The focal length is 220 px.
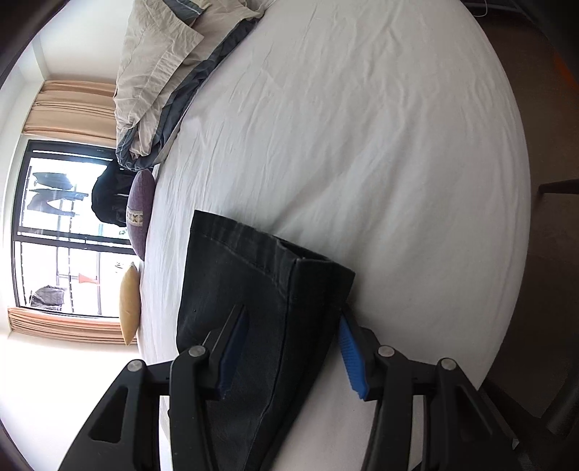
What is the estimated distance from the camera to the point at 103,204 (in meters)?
1.465

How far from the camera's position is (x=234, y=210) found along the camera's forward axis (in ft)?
0.733

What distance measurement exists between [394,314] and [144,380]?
0.114 meters

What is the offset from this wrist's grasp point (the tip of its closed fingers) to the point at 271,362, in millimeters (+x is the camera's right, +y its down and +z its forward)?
(-14, 37, 6)

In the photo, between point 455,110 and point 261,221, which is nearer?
point 455,110

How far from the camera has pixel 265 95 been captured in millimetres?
216

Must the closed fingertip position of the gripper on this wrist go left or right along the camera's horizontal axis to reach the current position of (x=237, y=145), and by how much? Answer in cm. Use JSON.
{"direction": "left", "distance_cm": 6.6}

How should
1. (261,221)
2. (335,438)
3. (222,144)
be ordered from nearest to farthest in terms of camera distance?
(335,438)
(261,221)
(222,144)

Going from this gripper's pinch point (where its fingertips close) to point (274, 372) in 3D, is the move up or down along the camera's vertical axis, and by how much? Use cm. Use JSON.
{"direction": "down", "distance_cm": 4.3}

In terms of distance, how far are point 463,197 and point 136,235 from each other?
112.4 centimetres

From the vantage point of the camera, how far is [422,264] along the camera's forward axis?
0.092 metres

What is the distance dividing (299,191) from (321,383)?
132 millimetres

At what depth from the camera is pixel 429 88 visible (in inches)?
3.37

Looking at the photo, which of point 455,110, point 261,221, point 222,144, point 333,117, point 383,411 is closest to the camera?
point 383,411

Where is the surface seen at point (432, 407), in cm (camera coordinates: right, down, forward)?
(5.0, 5.4, 5.2)

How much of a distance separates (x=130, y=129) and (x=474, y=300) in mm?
1078

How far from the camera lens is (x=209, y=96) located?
1.412 feet

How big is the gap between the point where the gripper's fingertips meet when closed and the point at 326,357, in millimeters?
35

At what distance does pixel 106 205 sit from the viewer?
4.869ft

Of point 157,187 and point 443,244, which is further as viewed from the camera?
point 157,187

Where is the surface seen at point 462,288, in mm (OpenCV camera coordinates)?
(76, 16, 76)

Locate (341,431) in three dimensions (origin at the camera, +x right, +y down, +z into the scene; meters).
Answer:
(0.032, 0.113, 0.104)

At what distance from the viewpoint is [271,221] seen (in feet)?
0.579

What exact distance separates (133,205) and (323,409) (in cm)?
107.5

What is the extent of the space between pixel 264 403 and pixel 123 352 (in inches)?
102.02

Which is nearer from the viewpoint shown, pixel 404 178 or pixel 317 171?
pixel 404 178

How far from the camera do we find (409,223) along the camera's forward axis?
9.8 centimetres
